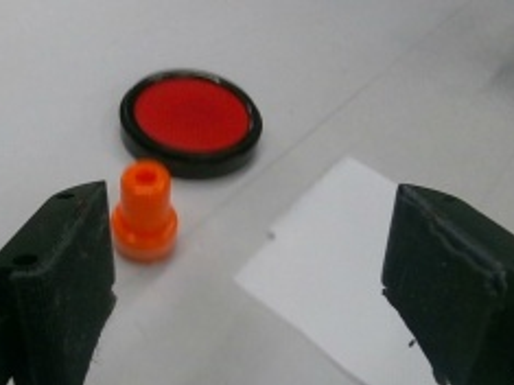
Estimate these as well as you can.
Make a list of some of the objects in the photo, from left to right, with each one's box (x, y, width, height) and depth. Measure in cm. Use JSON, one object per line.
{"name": "orange plastic peg", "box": [112, 160, 67, 102], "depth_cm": 17.7}
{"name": "red black round disc", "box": [120, 70, 142, 109], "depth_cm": 22.5}

